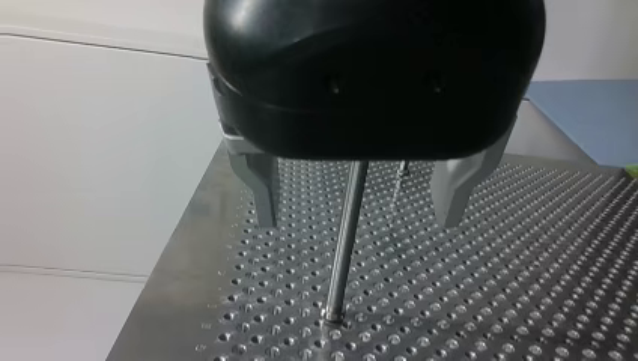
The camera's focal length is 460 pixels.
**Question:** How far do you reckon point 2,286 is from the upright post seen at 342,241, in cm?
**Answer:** 137.0 cm.

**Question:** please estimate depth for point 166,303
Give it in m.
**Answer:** 0.308 m.

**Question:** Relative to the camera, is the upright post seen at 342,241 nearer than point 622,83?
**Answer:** Yes.

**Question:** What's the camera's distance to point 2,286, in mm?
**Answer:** 1284 mm.

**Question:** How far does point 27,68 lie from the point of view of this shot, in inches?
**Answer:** 44.2 in.

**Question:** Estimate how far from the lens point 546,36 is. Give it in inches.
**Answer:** 48.3 in.

